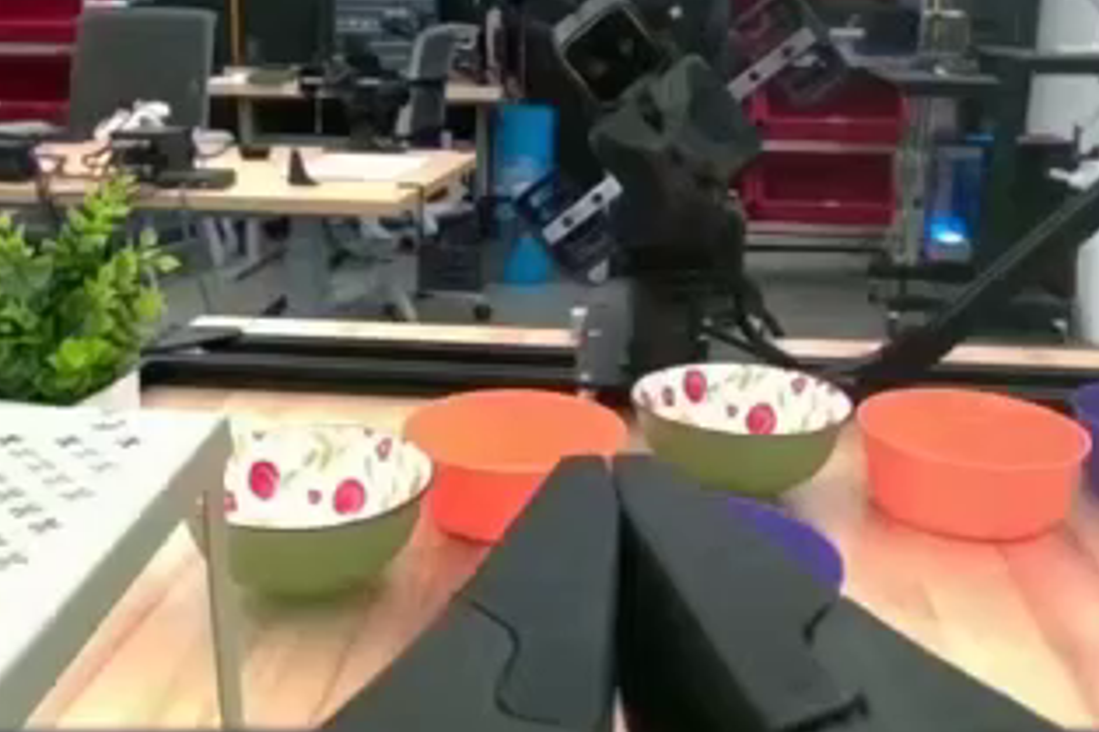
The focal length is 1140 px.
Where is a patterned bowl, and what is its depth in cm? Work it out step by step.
Pixel: (726, 446)
Opposite edges: (642, 430), (838, 430)
Size in the image = 838 - 642 = 196 px
Actual size ~ 10.2 cm
Depth = focal length * actual size / size in the image = 1140 * 10.2 / 196 = 59.3 cm
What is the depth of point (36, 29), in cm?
524.4
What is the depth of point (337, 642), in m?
0.483
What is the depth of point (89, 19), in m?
3.437
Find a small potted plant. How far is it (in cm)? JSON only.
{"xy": [40, 320], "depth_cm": 55.7}
